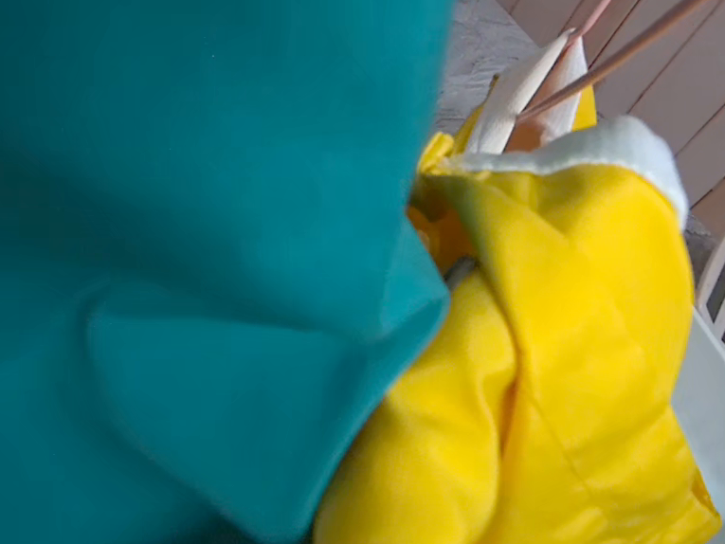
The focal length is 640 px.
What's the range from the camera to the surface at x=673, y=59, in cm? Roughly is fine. 67 cm.
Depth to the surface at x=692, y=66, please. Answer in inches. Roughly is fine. 26 in.
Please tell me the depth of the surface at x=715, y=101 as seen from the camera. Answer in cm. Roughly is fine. 66 cm.
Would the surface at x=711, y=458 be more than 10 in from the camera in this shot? Yes.
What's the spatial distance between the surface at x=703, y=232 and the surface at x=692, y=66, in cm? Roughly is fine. 17 cm.
